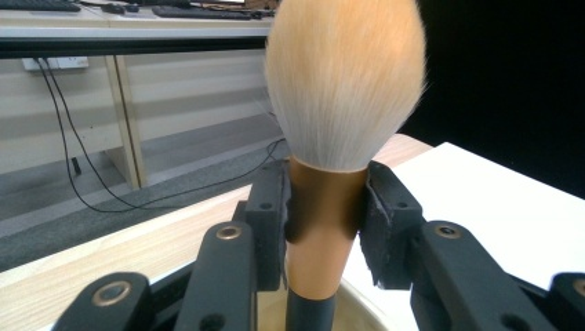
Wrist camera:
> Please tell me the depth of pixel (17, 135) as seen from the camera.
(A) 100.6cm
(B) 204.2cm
(A)
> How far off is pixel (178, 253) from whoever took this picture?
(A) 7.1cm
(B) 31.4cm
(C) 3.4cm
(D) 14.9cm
(B)
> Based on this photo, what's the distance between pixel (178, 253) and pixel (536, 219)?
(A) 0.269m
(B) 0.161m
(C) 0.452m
(C)
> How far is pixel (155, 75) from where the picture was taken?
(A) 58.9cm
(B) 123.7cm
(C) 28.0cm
(B)
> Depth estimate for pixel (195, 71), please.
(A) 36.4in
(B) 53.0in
(B)
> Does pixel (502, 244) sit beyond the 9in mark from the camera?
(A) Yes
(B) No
(A)
